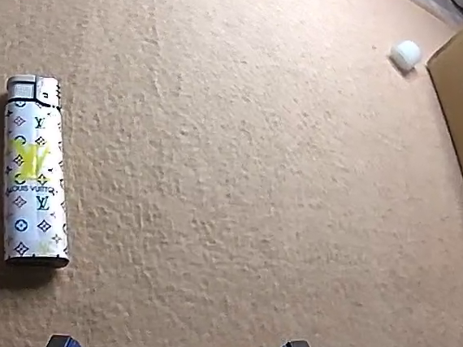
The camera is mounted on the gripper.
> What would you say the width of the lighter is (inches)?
0.9 inches
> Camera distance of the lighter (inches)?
7.2 inches
